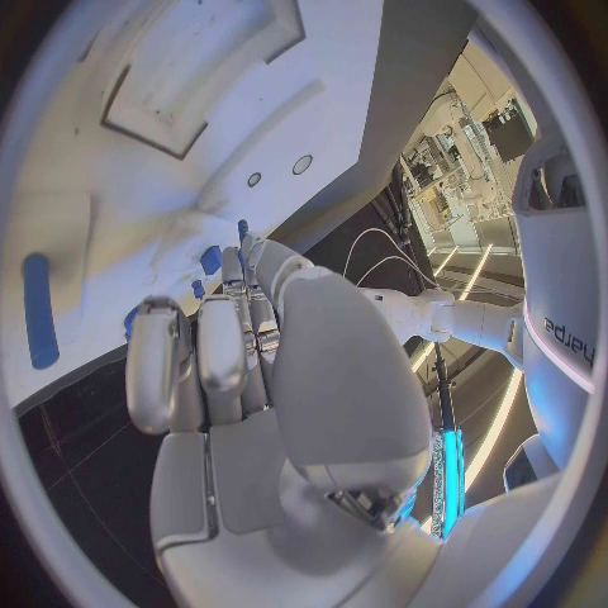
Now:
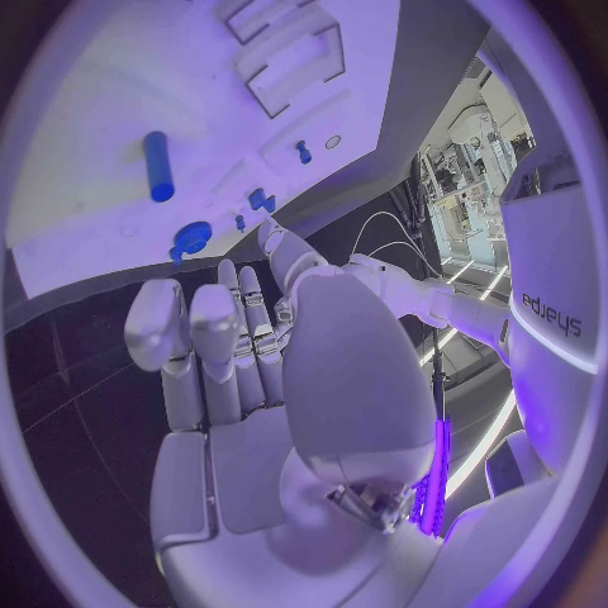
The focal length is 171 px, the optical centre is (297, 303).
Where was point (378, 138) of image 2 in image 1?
[359, 149]
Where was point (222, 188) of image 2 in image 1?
[160, 261]
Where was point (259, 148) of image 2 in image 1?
[191, 202]
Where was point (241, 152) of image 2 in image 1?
[167, 215]
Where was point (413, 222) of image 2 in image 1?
[400, 229]
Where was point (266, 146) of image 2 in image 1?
[202, 195]
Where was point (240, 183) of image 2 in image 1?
[182, 248]
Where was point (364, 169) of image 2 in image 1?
[344, 187]
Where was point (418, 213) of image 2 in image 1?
[404, 218]
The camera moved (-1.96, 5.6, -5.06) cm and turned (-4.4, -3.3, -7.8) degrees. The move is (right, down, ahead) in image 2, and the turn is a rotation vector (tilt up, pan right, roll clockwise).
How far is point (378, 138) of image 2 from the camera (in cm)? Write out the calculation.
Same point in image 1: (359, 149)
Lens distortion: too large to triangulate
Estimated depth ~ 21.5 cm
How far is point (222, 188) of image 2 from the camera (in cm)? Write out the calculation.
Same point in image 1: (160, 261)
Lens distortion: too large to triangulate
Estimated depth ~ 17.7 cm
